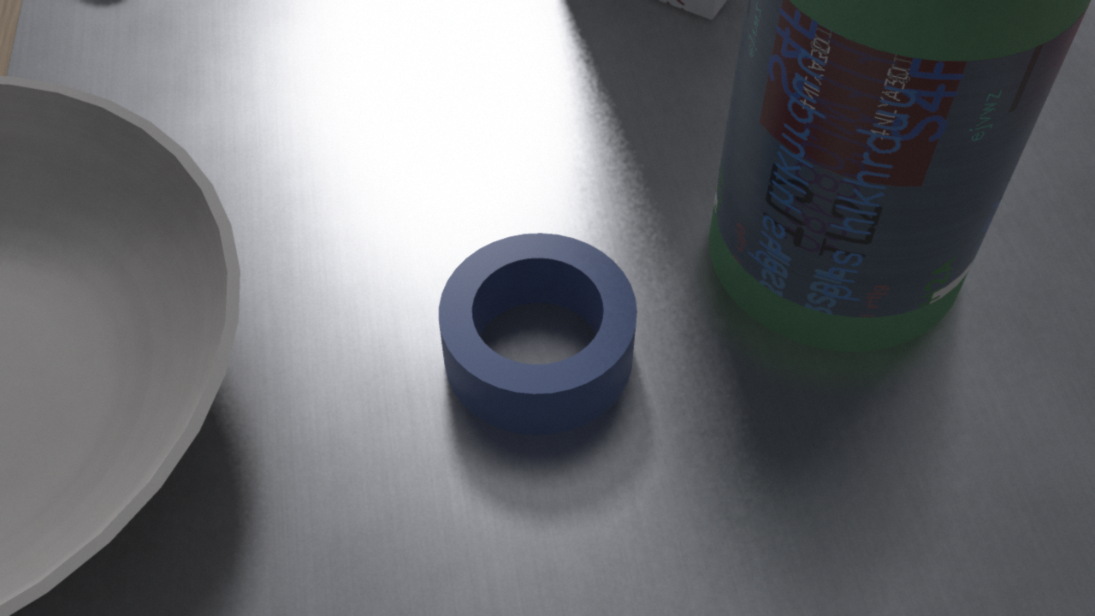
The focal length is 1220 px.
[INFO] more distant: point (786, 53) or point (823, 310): Point (823, 310).
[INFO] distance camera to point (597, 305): 0.304 m.
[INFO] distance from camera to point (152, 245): 0.311 m.
